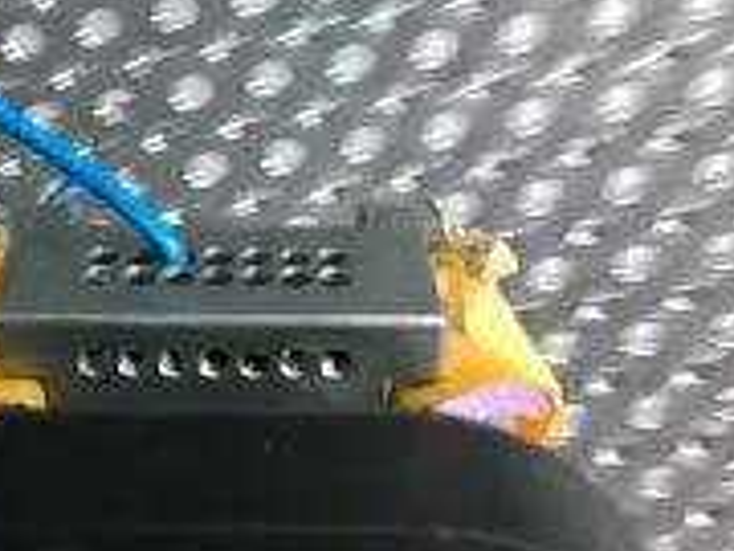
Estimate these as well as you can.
The depth gap between the spot at (462, 508) and the farther grey connector located at (218, 291) is 3.2 cm.
From the spot at (687, 353) to the grey connector located at (218, 291) it is 22.3 cm.
A string stretched from the spot at (658, 263) to the spot at (50, 422) would measure 24.1 cm.
Measured from the camera, the spot at (132, 365) is 11.4 cm away.
The range from the camera to the spot at (55, 328) is 11.1 cm.
Between the spot at (687, 353) and the spot at (50, 422), the more distant from the lens is the spot at (687, 353).
Between the spot at (287, 402) and the spot at (658, 263), the more distant from the lens is the spot at (658, 263).
